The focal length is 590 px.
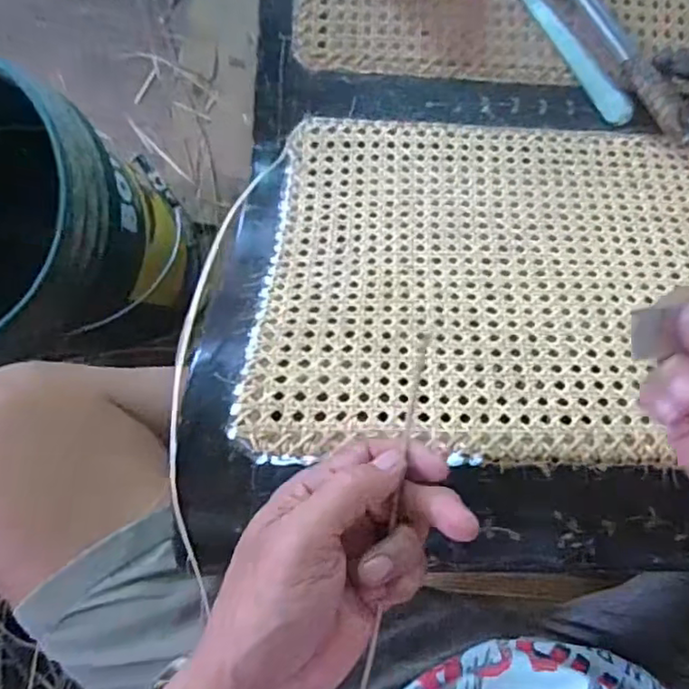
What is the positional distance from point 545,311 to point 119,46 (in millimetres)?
791

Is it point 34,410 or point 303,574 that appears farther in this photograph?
point 34,410

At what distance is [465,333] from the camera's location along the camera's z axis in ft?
1.293

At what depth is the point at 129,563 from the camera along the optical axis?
0.411 meters

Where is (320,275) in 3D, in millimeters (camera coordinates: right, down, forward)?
(-13, -49, 442)

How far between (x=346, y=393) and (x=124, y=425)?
0.206m

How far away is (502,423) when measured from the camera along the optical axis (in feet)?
1.159

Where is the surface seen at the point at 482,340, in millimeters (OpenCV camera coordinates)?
(95, -2, 390)

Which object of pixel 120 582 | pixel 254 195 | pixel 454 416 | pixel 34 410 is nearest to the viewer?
pixel 454 416

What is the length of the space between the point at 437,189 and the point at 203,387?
24.3 centimetres

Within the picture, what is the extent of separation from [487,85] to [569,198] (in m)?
0.129

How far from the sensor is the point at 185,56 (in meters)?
0.900

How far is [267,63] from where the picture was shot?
20.57 inches

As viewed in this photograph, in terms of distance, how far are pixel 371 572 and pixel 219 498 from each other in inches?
4.42

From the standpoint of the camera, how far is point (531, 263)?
1.401ft

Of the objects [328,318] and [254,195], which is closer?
[328,318]

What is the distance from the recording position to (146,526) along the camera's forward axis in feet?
1.393

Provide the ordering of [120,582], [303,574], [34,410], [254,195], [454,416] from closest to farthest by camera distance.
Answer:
[303,574]
[454,416]
[120,582]
[34,410]
[254,195]

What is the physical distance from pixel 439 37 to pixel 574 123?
13.8 centimetres

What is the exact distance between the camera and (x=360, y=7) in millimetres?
522

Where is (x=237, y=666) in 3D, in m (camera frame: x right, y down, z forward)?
(-0.042, 0.133, 0.249)

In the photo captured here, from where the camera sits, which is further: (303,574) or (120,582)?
(120,582)

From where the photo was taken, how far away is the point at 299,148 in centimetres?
51.2
